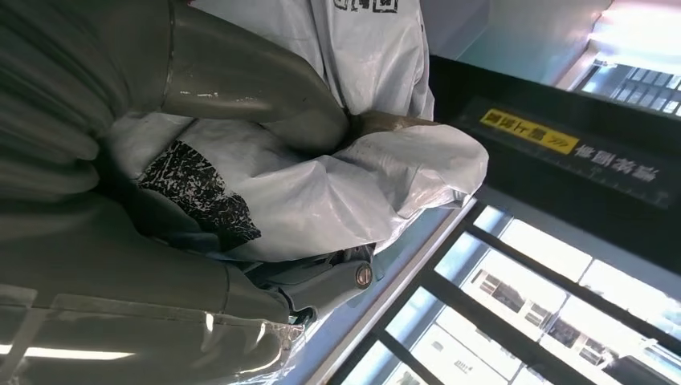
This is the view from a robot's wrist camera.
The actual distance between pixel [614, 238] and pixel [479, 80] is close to twenty-two centimetres.
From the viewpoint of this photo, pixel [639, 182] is twenty-eight centimetres away.
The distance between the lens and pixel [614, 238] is twenty-seven centimetres.
